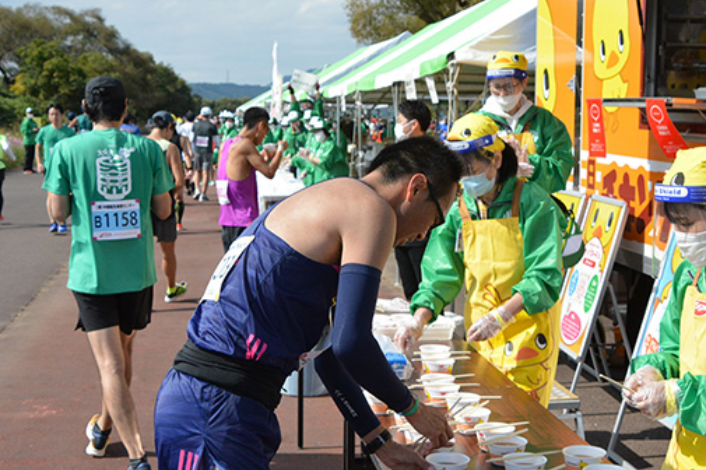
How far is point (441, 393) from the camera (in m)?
3.199
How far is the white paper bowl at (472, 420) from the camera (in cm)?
285.4
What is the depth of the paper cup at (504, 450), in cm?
260.0
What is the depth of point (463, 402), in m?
3.088
